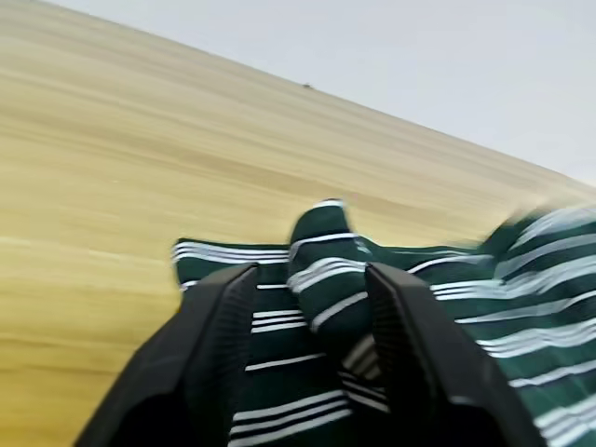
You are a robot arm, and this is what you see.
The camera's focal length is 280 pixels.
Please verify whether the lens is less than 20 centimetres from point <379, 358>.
yes
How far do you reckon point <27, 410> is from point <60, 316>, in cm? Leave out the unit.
3.3
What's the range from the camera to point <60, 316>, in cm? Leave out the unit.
10.3
